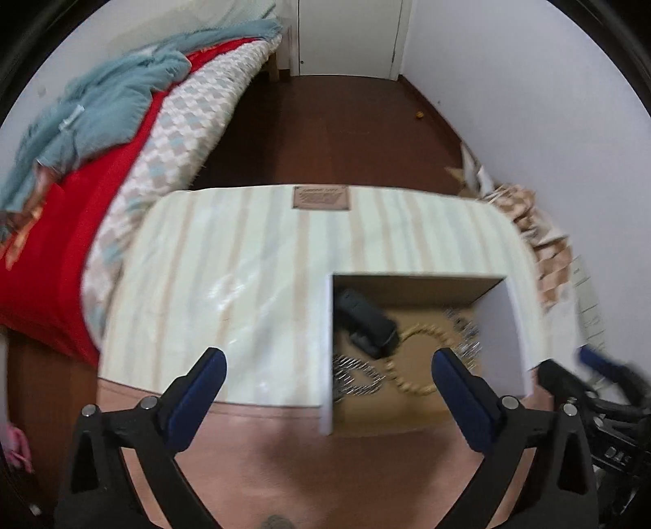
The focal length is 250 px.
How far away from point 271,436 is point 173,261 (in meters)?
0.23

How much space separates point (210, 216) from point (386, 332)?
262 mm

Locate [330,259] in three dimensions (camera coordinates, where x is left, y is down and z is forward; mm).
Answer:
(-4, -19, 280)

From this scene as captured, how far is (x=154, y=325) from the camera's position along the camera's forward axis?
0.23 meters

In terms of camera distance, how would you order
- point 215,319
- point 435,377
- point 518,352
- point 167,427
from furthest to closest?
point 215,319 > point 518,352 > point 435,377 > point 167,427

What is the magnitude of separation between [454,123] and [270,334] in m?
1.53

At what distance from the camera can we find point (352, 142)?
1.13 m

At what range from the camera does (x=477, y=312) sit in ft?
0.81

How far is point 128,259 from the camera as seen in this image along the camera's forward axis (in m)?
0.27

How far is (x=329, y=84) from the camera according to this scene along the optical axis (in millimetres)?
1514

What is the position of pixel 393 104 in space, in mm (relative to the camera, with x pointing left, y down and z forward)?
(-460, -1193, 1393)

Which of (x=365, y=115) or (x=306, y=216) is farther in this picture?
(x=365, y=115)

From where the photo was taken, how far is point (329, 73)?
1616mm

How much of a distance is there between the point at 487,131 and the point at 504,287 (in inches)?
45.14

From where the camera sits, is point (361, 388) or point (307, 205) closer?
point (361, 388)

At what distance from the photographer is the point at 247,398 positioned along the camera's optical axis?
0.21m

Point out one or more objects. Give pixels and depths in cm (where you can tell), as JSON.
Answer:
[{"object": "wooden bead bracelet", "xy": [419, 358]}, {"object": "black case", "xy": [368, 325], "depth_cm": 19.5}, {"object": "open white box", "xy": [504, 325], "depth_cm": 19.8}, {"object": "bed", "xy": [101, 171]}]

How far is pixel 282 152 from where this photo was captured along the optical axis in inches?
41.92
